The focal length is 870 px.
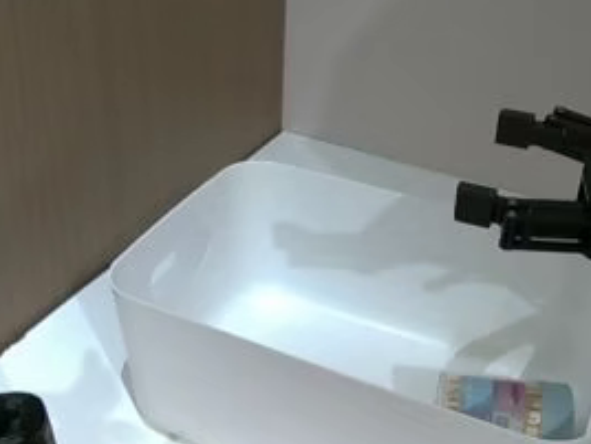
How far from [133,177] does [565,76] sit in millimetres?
397

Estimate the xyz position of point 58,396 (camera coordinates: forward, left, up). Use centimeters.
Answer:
(60.6, 16.9, -12.4)

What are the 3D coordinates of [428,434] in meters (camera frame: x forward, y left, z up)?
(0.456, -0.068, -0.109)

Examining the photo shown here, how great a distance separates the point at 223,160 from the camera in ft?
2.874

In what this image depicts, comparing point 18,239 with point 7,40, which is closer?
point 7,40

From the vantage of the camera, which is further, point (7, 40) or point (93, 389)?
point (93, 389)

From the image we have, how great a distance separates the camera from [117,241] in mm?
748

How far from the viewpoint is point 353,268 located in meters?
0.674

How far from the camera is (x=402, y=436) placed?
1.532ft

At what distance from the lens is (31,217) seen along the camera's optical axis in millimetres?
634

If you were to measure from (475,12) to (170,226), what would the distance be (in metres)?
0.385

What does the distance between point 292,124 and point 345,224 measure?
334 mm

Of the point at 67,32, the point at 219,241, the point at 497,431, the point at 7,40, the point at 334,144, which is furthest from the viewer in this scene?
the point at 334,144

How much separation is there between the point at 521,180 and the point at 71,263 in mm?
445

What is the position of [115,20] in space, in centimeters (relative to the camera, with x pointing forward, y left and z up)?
(65.8, 13.8, 15.4)

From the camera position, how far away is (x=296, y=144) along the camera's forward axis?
0.953 meters

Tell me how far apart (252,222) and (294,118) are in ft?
1.010

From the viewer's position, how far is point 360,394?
46.4 centimetres

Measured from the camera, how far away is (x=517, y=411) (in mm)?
613

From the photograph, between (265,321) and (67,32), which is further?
(265,321)

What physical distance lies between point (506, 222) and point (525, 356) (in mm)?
271

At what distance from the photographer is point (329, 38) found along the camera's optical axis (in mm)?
894

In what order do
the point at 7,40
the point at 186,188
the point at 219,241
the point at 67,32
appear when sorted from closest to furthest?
the point at 7,40
the point at 67,32
the point at 219,241
the point at 186,188
